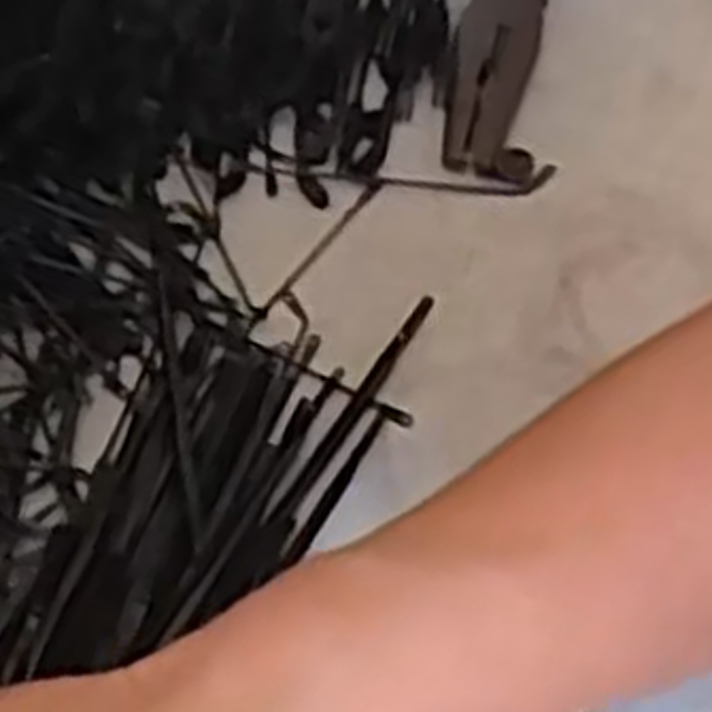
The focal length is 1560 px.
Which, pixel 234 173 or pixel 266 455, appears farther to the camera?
pixel 234 173

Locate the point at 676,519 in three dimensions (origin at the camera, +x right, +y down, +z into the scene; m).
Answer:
(0.057, 0.029, 0.283)

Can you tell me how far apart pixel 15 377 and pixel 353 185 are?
0.10 m

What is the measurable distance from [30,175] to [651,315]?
16.5 centimetres

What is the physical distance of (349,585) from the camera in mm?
267

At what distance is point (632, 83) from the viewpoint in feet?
1.42

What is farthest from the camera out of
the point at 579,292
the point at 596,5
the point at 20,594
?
the point at 596,5

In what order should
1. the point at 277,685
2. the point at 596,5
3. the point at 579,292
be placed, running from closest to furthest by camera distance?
the point at 277,685 < the point at 579,292 < the point at 596,5

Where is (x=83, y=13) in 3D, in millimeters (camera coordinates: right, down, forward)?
(-70, -89, 397)

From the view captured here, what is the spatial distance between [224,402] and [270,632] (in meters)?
0.13

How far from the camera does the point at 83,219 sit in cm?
40.8

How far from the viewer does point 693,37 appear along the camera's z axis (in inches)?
17.43

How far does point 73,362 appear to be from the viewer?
15.36 inches

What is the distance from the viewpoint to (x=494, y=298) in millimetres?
399

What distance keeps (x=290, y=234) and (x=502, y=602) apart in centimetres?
16.1

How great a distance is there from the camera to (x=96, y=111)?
404 mm

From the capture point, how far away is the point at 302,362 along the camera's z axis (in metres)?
0.39

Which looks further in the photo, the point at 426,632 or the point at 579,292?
the point at 579,292

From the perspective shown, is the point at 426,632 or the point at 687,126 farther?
the point at 687,126

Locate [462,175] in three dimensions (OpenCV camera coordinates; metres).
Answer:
(0.028, -0.048, 0.416)

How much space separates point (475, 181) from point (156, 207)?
85 millimetres

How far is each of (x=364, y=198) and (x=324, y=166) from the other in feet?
0.05

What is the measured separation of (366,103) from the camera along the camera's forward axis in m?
0.43
